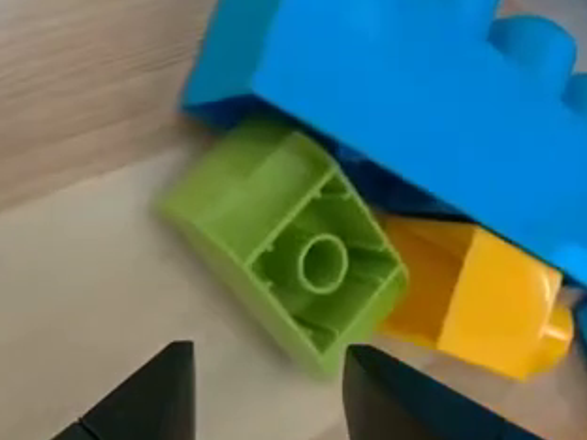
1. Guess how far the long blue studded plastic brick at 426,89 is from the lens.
roughly 13.9cm
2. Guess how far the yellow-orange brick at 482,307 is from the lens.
roughly 15.4cm
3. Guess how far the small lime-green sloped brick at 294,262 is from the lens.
roughly 13.1cm
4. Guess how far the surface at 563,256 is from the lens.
roughly 16.9cm
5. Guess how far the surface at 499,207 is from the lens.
roughly 15.4cm
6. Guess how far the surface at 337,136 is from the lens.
roughly 12.7cm
